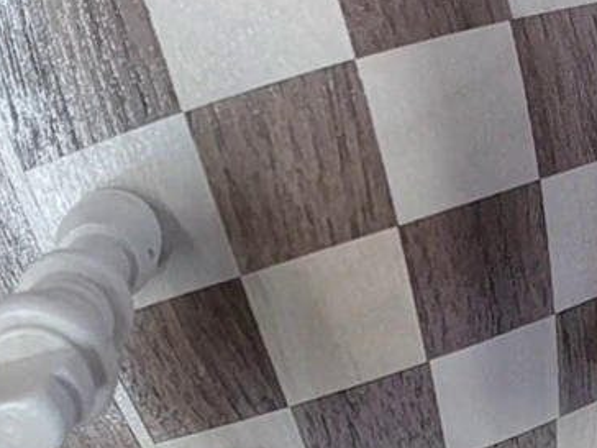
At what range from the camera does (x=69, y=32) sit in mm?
83

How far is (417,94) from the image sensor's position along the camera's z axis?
93mm

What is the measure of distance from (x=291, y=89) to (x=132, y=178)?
1.19 inches

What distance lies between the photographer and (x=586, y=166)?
4.00 inches

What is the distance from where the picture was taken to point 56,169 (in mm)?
89

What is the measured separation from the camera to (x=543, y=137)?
3.88 inches

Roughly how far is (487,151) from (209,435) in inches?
3.10

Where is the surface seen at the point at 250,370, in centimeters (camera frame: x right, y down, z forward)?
(-0.9, 2.8, 10.6)

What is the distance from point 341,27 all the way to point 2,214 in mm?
67

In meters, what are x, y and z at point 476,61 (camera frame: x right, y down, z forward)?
(0.031, -0.029, 0.093)

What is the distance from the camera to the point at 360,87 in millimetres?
92

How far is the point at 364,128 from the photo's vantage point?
9.4 centimetres

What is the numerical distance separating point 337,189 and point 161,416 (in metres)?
0.06

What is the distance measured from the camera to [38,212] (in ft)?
0.30

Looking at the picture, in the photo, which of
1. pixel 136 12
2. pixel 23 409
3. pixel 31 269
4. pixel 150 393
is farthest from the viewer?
pixel 150 393

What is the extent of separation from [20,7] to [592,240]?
11.7cm

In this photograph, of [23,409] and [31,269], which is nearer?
[23,409]

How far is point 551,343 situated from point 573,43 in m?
0.06

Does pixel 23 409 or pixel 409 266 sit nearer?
pixel 23 409

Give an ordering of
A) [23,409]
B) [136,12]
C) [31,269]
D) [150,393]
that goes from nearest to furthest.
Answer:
[23,409] → [31,269] → [136,12] → [150,393]

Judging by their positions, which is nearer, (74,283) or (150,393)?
(74,283)

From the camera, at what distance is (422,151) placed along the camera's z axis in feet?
0.32

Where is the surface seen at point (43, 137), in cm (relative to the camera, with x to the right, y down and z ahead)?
(-4.3, -1.5, 8.7)
